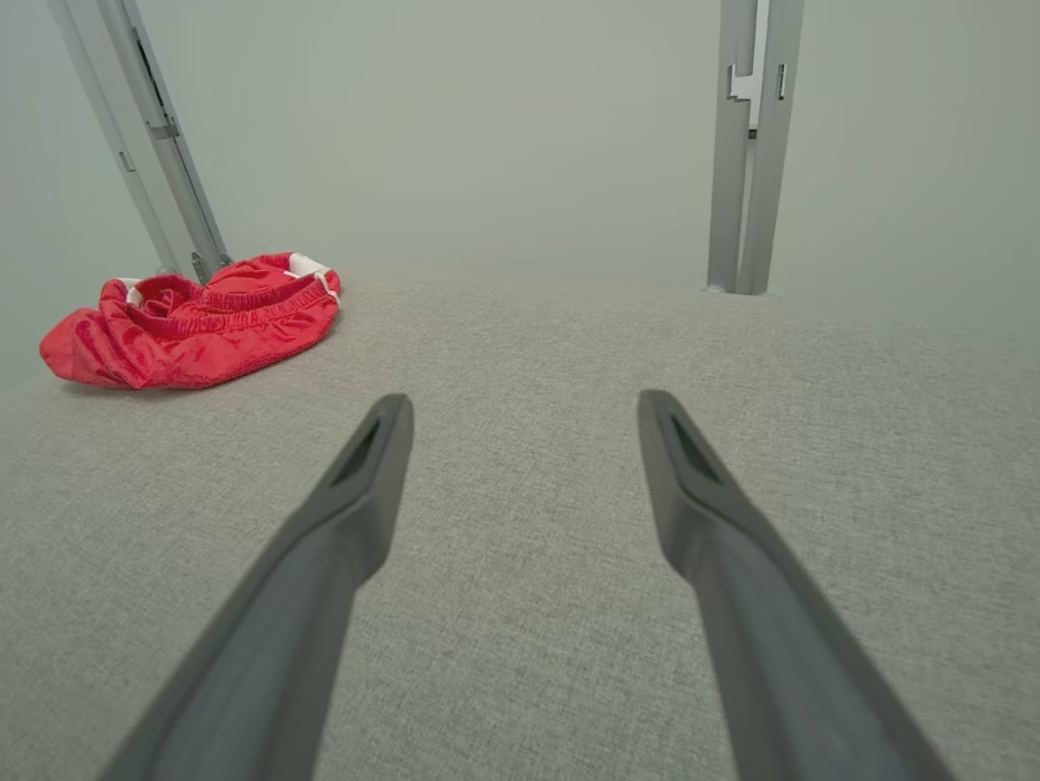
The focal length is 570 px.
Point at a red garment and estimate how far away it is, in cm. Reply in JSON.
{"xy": [179, 335], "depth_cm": 45.3}
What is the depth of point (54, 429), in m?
0.396
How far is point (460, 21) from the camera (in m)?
0.743
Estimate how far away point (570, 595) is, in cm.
22.5
